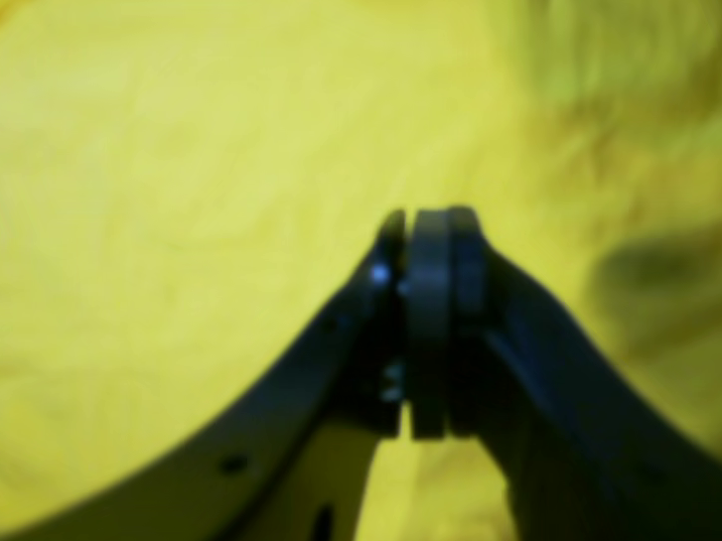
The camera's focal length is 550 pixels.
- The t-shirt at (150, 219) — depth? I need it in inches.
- 10.6 inches.
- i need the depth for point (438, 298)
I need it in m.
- 0.087 meters.
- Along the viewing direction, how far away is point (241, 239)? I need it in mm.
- 234 millimeters.
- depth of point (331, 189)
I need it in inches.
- 8.3 inches.
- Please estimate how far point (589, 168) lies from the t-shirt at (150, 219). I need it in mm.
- 200 millimeters.
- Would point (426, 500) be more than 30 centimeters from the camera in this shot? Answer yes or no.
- No.
